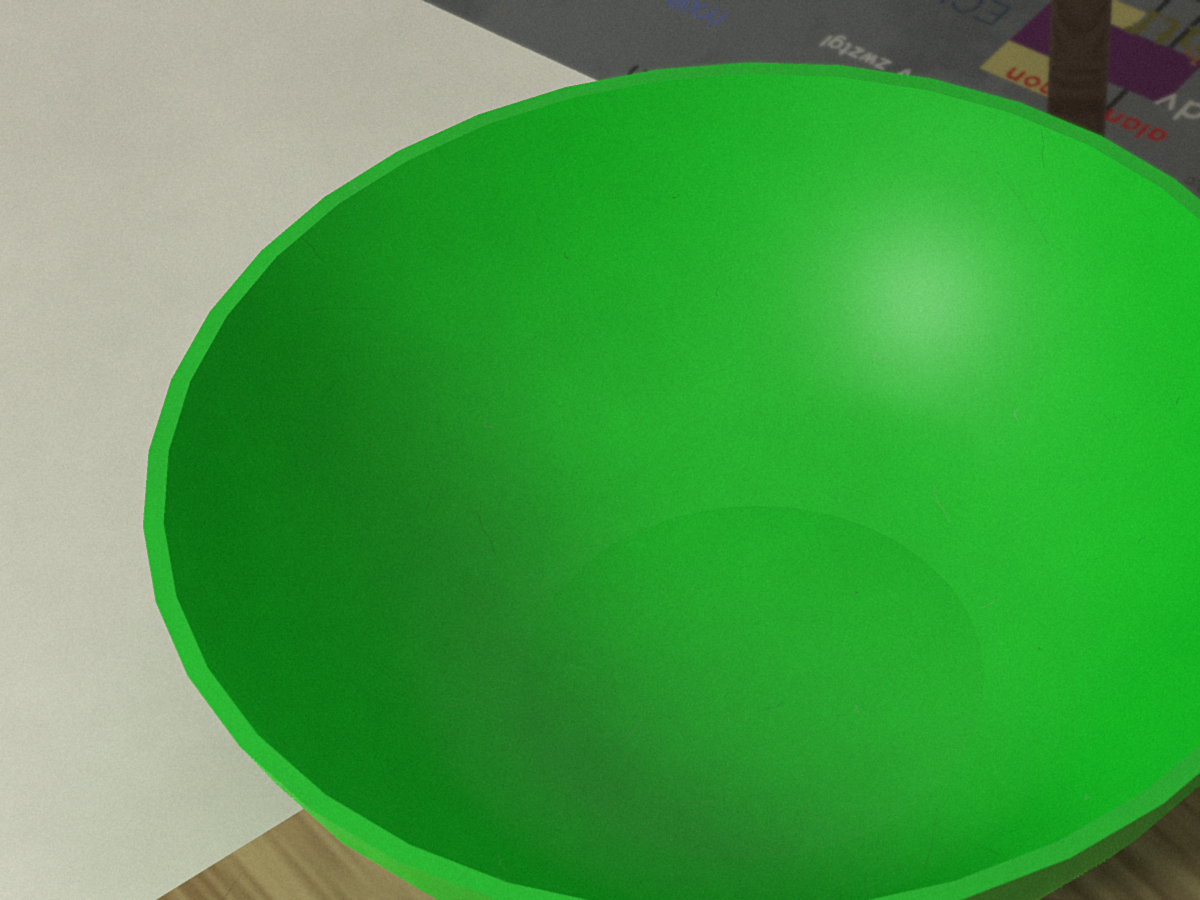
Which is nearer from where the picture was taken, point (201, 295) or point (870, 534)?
point (870, 534)

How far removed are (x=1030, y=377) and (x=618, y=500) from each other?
0.229ft

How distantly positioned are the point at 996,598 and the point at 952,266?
0.056m

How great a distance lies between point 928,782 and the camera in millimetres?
498

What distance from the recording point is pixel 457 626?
0.523m

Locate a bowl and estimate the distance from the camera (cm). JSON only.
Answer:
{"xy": [708, 496], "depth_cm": 54.2}

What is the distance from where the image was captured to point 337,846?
0.502 metres

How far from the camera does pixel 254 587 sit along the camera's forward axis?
19.49 inches

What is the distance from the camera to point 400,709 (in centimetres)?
50.4

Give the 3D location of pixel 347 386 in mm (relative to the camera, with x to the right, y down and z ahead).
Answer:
(-40, -10, 525)

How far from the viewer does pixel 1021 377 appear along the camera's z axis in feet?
1.747

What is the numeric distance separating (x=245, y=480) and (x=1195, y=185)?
1184mm

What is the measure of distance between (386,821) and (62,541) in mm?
106

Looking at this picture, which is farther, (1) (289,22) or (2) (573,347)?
(1) (289,22)

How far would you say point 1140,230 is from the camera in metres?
0.516

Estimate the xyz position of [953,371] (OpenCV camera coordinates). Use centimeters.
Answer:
(5.8, -1.3, 53.9)

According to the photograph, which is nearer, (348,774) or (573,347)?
(348,774)

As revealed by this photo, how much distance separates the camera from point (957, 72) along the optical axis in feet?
5.578
